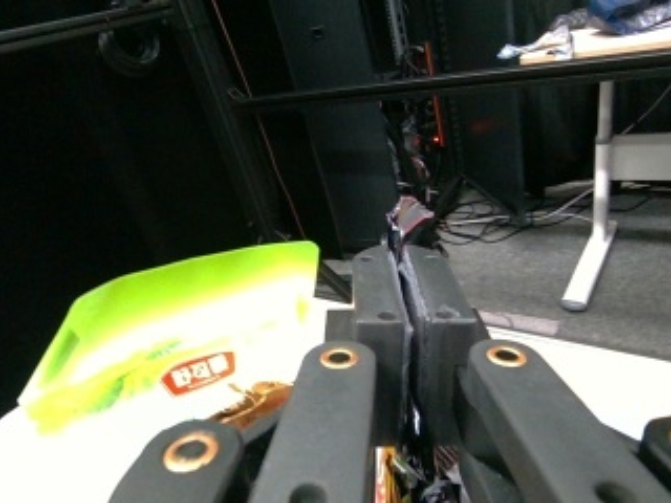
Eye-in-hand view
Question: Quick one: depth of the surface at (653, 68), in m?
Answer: 0.77 m

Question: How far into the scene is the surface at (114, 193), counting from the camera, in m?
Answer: 1.22 m

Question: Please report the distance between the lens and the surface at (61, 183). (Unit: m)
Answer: 1.12 m

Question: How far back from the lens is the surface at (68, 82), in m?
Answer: 1.10 m

